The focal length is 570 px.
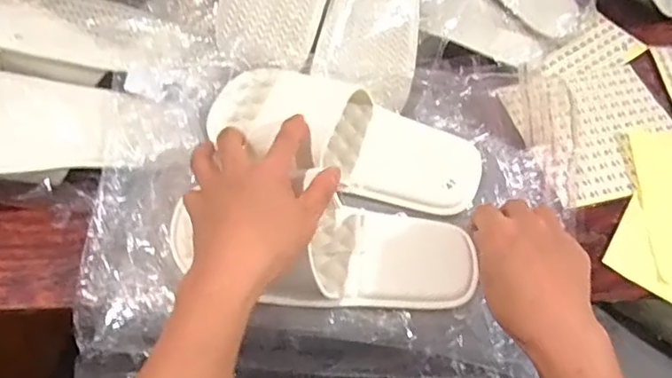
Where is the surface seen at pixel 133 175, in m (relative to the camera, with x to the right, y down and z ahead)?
(-0.172, -0.012, 0.481)

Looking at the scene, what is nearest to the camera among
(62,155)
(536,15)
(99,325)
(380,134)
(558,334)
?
(558,334)

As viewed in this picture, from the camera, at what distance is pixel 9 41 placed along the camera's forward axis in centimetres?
48.8

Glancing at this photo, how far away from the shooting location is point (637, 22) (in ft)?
2.301

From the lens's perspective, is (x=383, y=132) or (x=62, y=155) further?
(x=383, y=132)

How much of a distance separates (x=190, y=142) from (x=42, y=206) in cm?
13.4

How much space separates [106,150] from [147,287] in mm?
131

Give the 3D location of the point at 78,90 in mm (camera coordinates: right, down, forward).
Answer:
(-227, -86, 499)

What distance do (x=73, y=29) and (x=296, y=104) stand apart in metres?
0.220

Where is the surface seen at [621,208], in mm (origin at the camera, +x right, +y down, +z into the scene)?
(270, 18, 536)

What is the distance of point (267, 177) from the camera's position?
1.320ft

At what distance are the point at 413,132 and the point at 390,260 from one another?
136 millimetres

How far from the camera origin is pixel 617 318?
1.171m

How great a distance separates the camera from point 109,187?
0.471 metres

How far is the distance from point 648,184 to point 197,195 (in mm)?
421

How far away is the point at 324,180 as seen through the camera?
426 millimetres

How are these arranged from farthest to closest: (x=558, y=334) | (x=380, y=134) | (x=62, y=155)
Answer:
(x=380, y=134), (x=62, y=155), (x=558, y=334)

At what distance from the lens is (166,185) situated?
486 mm

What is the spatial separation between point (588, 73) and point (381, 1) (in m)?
0.256

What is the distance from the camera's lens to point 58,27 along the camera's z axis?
1.697 feet

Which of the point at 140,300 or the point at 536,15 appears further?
the point at 536,15

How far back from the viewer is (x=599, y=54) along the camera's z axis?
0.654 metres

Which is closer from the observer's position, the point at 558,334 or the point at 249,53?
the point at 558,334
